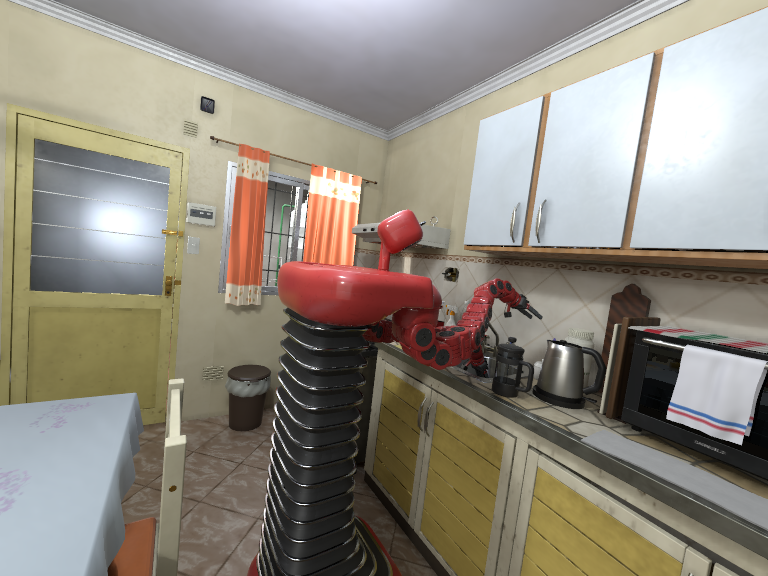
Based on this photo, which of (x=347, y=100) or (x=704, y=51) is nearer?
(x=704, y=51)

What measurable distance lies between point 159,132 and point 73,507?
224.2cm

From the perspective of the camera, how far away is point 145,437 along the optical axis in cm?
216.6

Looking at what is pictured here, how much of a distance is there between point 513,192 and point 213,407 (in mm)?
2599

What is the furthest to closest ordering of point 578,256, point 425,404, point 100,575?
1. point 425,404
2. point 578,256
3. point 100,575

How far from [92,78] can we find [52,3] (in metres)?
0.357

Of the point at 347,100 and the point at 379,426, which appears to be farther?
the point at 347,100

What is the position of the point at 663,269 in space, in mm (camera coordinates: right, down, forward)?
(1113, -74, 1274)

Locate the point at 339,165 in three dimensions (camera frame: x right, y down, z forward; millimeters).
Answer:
(-392, -1079, 2819)

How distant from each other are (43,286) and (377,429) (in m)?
2.185

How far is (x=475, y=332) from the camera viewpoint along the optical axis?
111.3cm

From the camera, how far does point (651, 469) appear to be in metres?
0.828

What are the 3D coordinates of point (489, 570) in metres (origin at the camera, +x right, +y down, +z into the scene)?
(0.393, 1.053, 1.193)

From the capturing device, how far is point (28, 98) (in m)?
1.793

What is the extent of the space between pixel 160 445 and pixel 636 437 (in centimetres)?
257.6

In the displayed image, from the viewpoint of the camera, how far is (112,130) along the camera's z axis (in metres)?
1.992

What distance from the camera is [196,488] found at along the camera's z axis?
177.1 centimetres

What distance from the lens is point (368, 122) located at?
283.5cm

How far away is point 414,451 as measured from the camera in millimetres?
1593

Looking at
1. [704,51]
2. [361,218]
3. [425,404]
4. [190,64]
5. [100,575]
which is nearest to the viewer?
[100,575]

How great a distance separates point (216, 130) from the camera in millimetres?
2292

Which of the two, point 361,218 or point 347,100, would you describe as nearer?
point 347,100

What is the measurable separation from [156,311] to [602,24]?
10.002 feet
